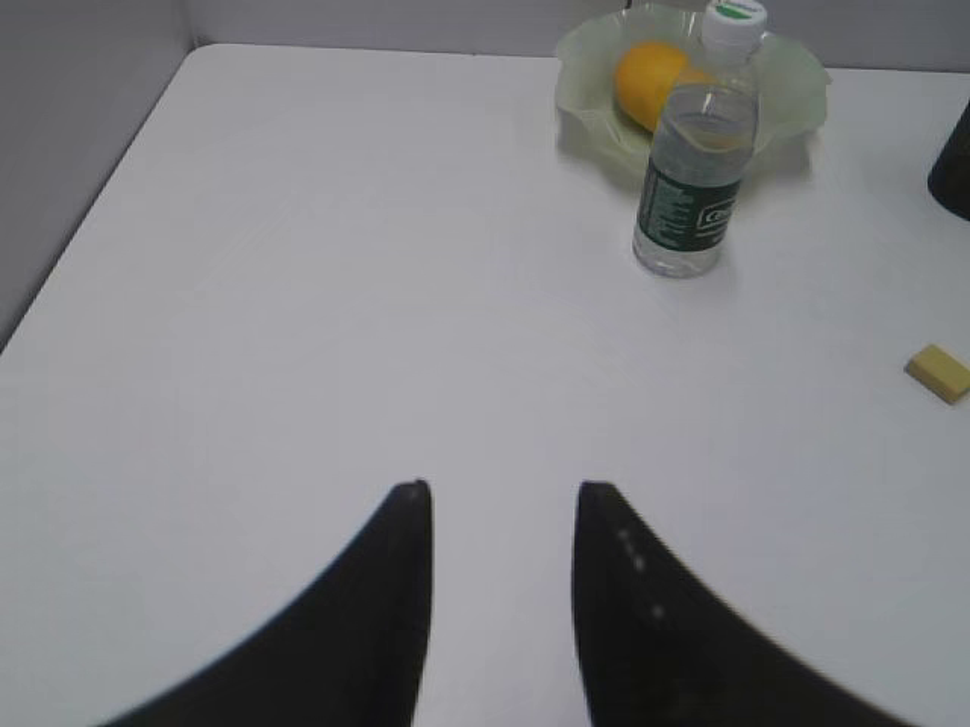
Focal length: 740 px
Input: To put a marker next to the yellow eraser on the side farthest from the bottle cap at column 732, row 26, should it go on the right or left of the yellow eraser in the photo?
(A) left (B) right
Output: B
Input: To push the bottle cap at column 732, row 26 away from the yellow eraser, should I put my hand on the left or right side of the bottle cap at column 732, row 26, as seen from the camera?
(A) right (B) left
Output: A
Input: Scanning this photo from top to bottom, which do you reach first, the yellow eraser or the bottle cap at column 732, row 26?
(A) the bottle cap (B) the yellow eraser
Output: A
